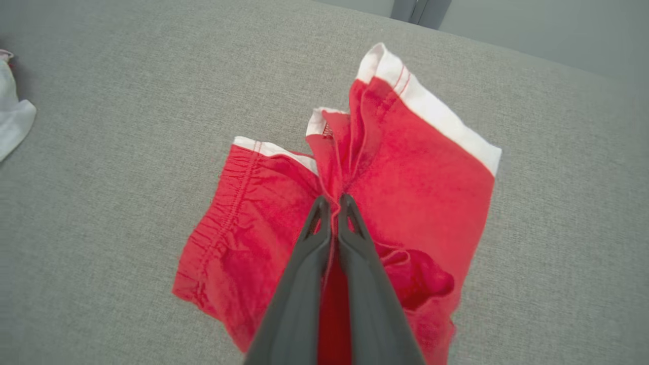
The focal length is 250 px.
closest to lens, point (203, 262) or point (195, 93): Point (203, 262)
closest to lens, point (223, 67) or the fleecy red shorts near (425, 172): The fleecy red shorts near (425, 172)
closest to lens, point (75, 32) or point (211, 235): Point (211, 235)
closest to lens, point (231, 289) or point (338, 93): Point (231, 289)
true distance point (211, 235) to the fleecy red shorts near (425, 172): 13.5 centimetres
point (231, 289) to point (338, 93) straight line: 18.3 centimetres
